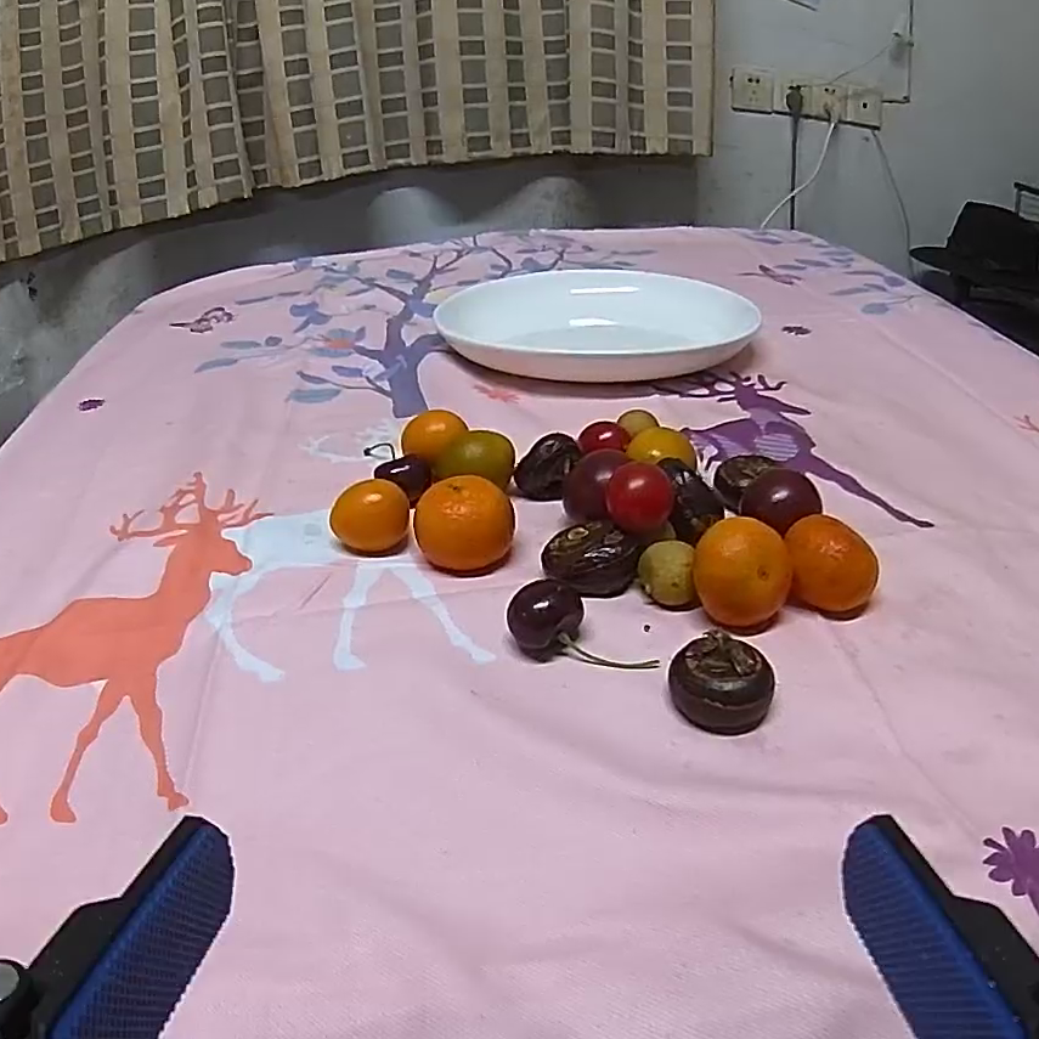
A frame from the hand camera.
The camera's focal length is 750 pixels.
**Question:** Looking at the gripper camera image, is the dark round fruit at (721,682) narrower than 5 centimeters?
A) No B) Yes
**Answer:** B

**Question:** Getting the dark round fruit at (721,682) to the pink cloth at (546,852) means moving it which way on screen, right or left?
A) right B) left
**Answer:** B

